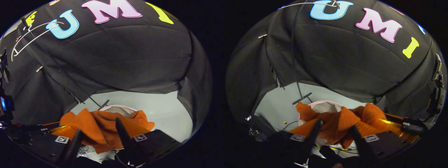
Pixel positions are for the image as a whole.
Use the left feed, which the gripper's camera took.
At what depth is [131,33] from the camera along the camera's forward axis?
16.36 inches

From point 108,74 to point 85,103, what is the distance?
0.774 m

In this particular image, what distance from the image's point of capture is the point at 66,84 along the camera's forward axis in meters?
0.954

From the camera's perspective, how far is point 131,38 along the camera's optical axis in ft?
1.483

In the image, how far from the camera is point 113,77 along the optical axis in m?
0.861

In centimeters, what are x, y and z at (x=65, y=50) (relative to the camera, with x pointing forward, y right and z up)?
(56.1, -41.9, 36.5)

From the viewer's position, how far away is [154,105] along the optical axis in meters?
0.810

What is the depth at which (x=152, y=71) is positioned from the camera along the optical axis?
0.707 metres

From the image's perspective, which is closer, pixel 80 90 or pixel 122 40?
pixel 122 40

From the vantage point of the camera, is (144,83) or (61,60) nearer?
(61,60)

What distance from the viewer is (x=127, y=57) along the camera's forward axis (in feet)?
2.001

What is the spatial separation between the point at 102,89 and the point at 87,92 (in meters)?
0.271

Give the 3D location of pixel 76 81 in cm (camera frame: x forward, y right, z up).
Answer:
(102.3, -49.9, 4.3)

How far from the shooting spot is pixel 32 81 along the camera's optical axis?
57.0cm

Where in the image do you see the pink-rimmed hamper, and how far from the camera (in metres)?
[118,108], 0.505 metres

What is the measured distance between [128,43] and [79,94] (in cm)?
110.2

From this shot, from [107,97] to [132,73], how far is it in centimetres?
62.6
